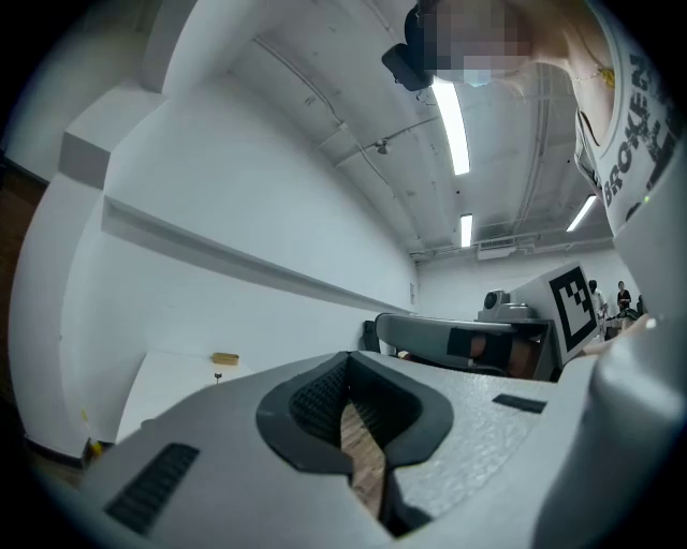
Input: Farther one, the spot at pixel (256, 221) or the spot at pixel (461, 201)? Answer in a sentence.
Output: My answer is the spot at pixel (461, 201).
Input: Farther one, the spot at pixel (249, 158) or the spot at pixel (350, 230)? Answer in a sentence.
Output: My answer is the spot at pixel (350, 230).
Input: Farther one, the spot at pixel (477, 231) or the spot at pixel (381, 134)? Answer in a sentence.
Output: My answer is the spot at pixel (477, 231).
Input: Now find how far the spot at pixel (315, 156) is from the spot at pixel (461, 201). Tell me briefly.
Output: roughly 9.5 feet
